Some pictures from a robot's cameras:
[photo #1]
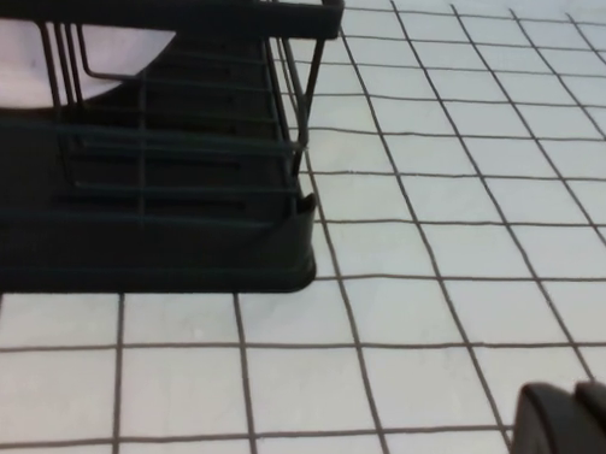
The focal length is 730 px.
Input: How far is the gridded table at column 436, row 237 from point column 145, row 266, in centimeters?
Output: About 16.1 centimeters.
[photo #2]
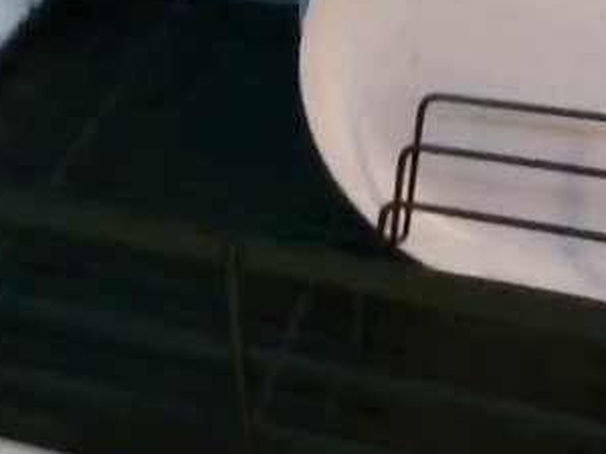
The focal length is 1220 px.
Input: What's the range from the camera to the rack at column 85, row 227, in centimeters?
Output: 39.8 centimeters from the camera.
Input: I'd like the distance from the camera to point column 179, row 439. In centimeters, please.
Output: Close to 45.1 centimeters.
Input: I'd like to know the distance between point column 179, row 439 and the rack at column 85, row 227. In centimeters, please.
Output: About 9.8 centimeters.
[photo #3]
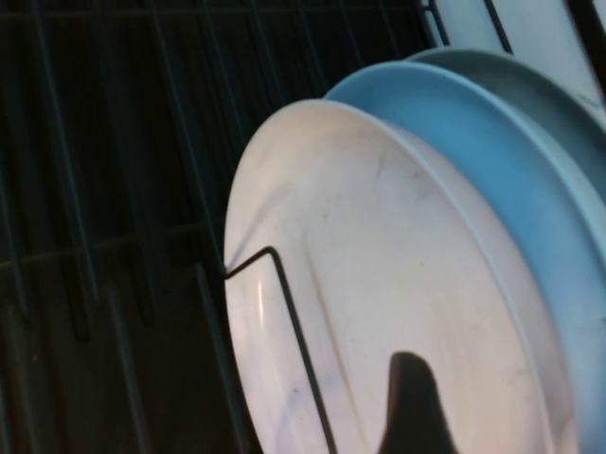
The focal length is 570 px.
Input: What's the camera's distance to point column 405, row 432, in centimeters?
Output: Point column 405, row 432 sits about 8.4 centimeters away.
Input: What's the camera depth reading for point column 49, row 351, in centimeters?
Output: I'd estimate 29.5 centimeters.
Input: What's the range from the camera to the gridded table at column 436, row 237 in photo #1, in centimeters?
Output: Roughly 40.0 centimeters.
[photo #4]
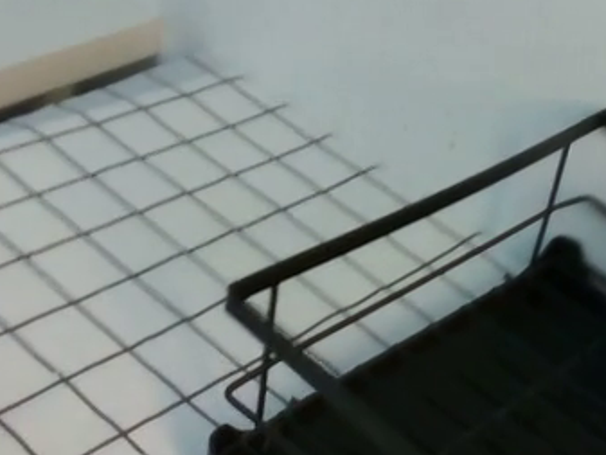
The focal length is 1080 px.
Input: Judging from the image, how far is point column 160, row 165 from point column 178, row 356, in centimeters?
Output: Close to 19.3 centimeters.
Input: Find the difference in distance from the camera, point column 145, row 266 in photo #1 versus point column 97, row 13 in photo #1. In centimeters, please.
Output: Roughly 9.1 centimeters farther from the camera.
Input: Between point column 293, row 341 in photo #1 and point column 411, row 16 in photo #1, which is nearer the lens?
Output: Point column 293, row 341 in photo #1.
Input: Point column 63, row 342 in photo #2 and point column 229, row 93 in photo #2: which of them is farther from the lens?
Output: Point column 229, row 93 in photo #2 is further.
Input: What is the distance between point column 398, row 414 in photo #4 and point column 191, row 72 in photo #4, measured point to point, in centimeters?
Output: The distance is about 38.9 centimeters.
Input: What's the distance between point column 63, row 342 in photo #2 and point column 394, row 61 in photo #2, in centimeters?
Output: Somewhere around 17.4 centimeters.
